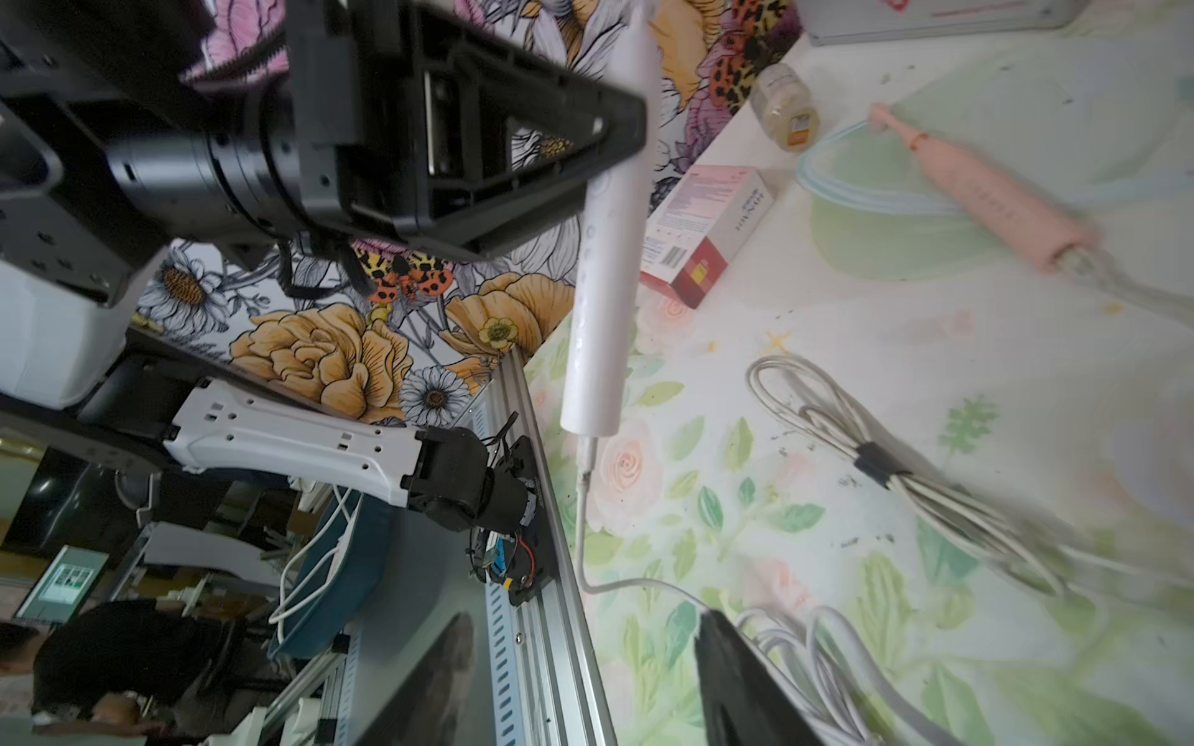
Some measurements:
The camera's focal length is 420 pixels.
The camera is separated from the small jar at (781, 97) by 41.0cm.
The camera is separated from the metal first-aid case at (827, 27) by 44.5cm.
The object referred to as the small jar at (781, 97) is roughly 9.6cm long.
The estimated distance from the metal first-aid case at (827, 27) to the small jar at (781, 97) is 11.9cm.
